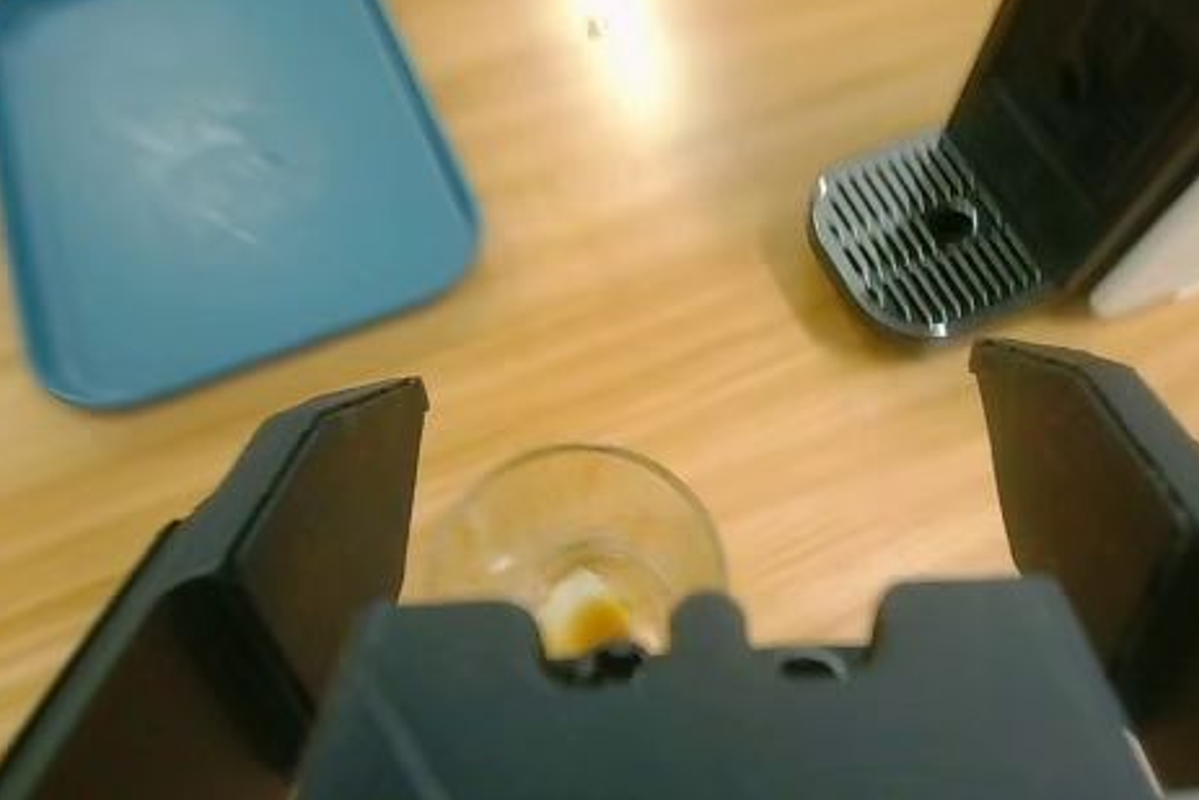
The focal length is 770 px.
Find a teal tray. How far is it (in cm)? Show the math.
Position in the image: (208, 146)
Edge pixels: (1, 220), (412, 68)
Size in the image = sqrt((412 - 1)^2 + (220 - 68)^2) = 438 px
True size ≈ 17.1 cm
Distance = focal length * true size / size in the image = 770 * 17.1 / 438 = 30.1 cm
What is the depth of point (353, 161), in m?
0.319
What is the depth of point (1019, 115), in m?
0.271
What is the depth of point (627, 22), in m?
0.356
